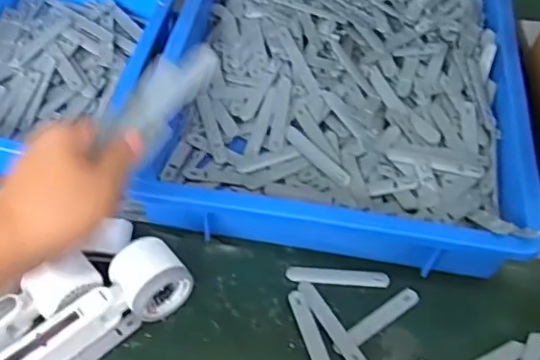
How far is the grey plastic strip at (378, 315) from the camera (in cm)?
52.1
